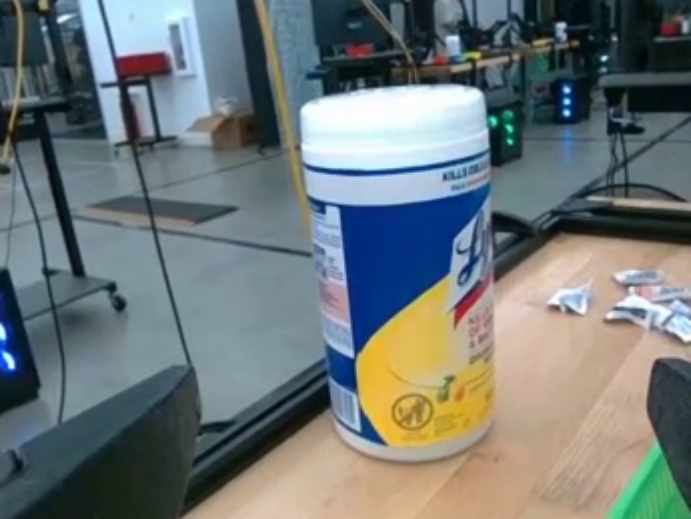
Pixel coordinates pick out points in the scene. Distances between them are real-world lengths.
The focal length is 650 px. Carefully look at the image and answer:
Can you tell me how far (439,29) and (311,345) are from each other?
314.8 cm

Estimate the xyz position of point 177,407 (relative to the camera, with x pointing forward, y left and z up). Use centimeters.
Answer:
(9.7, 2.5, -2.2)

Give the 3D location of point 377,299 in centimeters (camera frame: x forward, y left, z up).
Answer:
(33.8, -1.7, -2.1)

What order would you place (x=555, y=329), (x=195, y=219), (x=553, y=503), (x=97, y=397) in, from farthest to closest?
(x=195, y=219) → (x=97, y=397) → (x=555, y=329) → (x=553, y=503)

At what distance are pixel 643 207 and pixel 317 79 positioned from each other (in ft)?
11.219

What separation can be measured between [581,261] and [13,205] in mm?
3603

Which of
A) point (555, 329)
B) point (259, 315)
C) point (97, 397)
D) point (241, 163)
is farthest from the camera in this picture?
point (241, 163)

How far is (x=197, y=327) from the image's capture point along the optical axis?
231.0cm

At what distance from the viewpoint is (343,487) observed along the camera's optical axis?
0.374m

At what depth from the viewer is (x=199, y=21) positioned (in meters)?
5.079

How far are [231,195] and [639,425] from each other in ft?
12.735

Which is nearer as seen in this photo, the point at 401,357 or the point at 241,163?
the point at 401,357

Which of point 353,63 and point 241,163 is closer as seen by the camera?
point 353,63

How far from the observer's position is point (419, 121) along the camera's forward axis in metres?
0.307

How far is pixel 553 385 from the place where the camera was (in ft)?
1.487

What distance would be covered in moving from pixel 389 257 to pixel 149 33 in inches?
216.40

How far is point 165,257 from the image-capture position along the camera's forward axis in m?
3.117

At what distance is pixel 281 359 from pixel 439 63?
2.676 meters

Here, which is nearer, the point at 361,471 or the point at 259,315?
the point at 361,471

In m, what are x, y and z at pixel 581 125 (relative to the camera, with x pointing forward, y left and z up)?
(4.643, -1.704, 0.964)

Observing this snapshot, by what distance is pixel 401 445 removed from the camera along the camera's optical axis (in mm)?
377

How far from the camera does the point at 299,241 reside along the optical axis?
3.090 meters

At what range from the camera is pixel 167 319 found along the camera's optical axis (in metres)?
2.408
